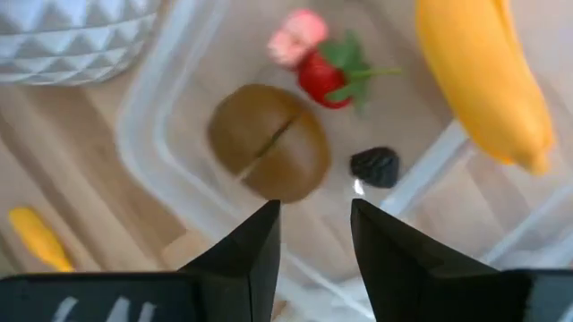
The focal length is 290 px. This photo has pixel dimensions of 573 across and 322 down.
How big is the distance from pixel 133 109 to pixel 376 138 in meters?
0.160

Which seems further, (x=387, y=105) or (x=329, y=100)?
(x=387, y=105)

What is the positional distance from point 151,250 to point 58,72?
0.435 feet

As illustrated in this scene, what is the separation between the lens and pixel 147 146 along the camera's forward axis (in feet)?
0.653

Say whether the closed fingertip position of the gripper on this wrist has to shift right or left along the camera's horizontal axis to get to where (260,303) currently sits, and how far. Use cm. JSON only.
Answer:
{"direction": "left", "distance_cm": 1.8}

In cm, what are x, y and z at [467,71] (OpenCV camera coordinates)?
(7.5, -3.9, 12.3)

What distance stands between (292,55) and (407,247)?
0.361 feet

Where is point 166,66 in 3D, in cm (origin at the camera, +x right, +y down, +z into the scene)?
(-8.1, -6.1, 18.5)

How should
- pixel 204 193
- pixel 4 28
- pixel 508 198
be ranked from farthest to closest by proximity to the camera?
pixel 204 193 > pixel 508 198 > pixel 4 28

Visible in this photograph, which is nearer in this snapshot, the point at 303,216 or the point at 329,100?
the point at 329,100

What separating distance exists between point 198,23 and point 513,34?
162mm

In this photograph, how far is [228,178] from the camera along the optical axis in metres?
0.193

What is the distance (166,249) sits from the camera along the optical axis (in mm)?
214

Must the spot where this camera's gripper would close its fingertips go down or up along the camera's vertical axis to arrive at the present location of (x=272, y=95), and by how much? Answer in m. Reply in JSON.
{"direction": "up", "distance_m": 0.051}

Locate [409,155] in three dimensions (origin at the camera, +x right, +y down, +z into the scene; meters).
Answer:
(0.069, -0.004, 0.169)

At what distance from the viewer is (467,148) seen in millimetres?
162

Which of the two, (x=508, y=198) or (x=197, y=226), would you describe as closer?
(x=508, y=198)

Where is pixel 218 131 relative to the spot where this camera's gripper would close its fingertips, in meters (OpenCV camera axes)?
(-0.046, -0.033, 0.032)

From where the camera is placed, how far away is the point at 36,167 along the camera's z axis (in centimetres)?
22.1

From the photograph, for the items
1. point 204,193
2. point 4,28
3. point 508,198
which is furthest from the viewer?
point 204,193

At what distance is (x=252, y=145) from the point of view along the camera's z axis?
0.135m

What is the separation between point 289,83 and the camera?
0.173m

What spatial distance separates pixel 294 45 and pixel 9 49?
121mm

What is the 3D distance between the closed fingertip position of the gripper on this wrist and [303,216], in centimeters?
8.2

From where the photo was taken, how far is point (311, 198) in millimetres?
185

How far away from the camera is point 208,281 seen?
0.125ft

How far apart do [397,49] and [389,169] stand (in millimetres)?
66
